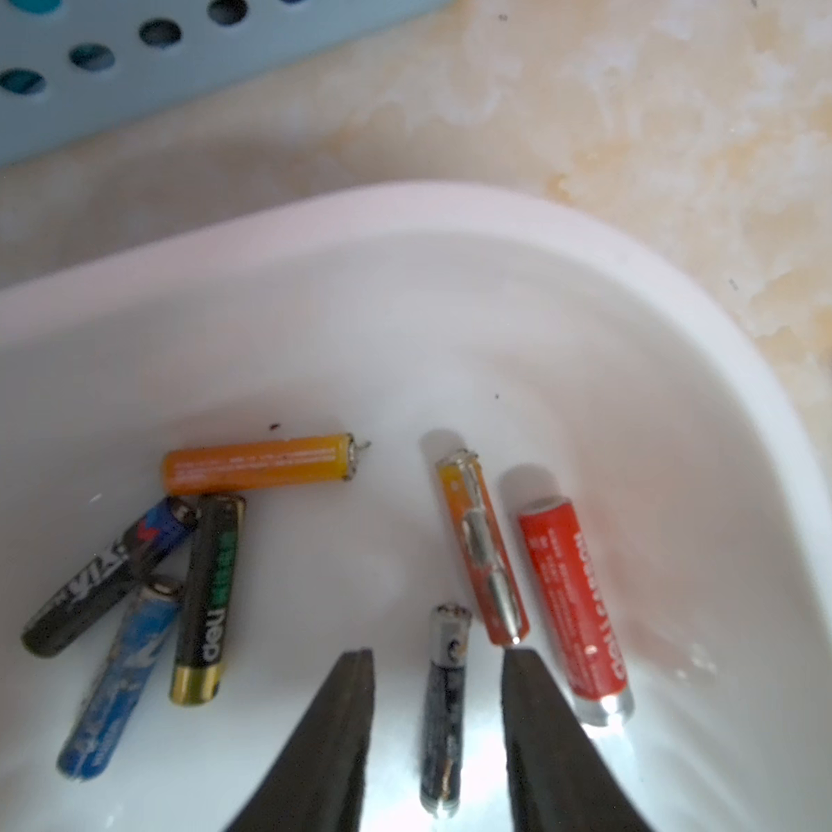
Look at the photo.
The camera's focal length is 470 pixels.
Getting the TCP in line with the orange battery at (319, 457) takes 27 millimetres to the left and 29 millimetres up.
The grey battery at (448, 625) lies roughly 20 millimetres from the fingertips.
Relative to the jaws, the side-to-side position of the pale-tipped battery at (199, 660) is 53 millimetres to the left.
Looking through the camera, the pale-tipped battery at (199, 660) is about 106 millimetres away.
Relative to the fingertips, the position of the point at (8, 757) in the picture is lower.
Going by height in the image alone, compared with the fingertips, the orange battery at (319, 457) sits higher.
